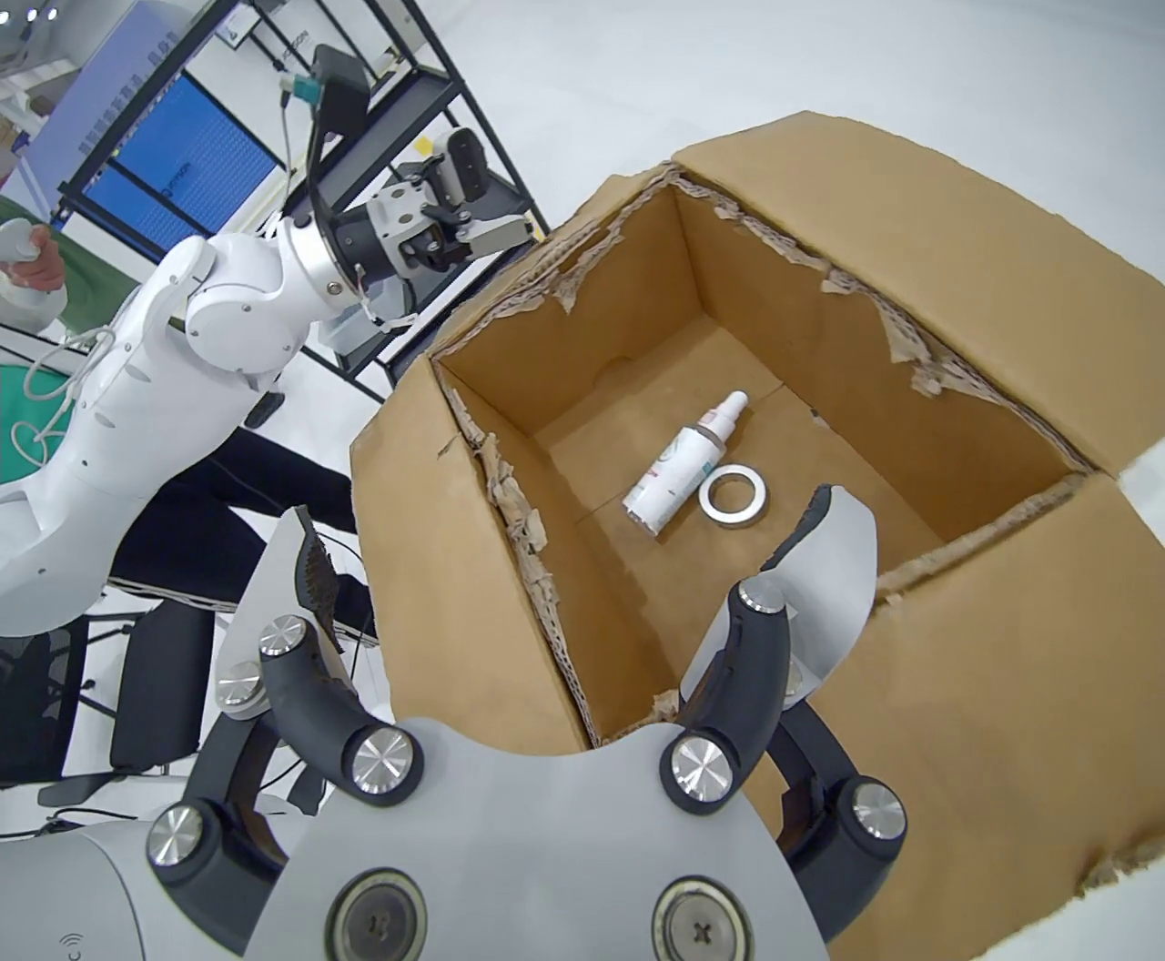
would the bottle be more than 2 cm across -> Yes
Please compare the bottle and the box and say which is nearer to the camera. -> The box
What is the true length of the bottle, not its size in pixels in cm? Roughly is fine. -> 14 cm
Give the 3D distance separating the box near (936,348) and the bottle near (689,459). (in cm) Roughly is fine. -> 18 cm
